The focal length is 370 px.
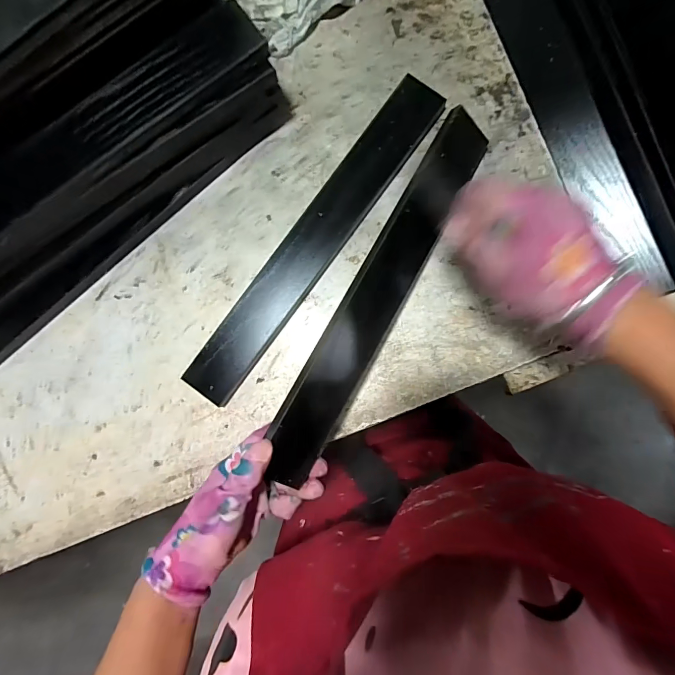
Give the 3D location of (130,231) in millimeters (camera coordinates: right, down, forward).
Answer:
(-217, -111, 401)

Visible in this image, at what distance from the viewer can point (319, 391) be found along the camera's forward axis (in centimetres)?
32.8

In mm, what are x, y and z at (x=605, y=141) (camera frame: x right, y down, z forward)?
(273, -199, 382)

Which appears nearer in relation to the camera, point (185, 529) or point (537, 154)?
point (185, 529)

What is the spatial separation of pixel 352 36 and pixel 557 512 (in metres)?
0.487

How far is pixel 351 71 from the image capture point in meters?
0.413

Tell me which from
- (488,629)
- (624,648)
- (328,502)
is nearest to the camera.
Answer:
(624,648)

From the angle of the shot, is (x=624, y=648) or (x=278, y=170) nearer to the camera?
(x=624, y=648)

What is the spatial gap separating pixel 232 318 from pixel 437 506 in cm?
27.2

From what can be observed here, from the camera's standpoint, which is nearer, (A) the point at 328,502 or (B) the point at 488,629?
(B) the point at 488,629

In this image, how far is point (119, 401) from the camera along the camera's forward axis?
1.295 feet

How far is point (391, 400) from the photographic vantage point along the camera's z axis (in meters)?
0.383

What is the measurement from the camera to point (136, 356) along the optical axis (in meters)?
0.400

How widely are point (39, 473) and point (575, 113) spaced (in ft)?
2.216

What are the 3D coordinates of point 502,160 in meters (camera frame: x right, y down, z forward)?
(0.176, -0.187, 0.399)

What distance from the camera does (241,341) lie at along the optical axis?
15.19 inches

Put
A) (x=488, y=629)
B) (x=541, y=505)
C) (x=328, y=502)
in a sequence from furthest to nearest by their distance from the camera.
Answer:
(x=328, y=502)
(x=541, y=505)
(x=488, y=629)

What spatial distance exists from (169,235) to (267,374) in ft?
0.599

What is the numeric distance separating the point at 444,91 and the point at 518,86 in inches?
3.13

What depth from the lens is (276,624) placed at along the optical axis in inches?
6.88

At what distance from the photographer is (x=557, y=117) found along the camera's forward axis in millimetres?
395

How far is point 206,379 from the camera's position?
0.381m

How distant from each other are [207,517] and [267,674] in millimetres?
141
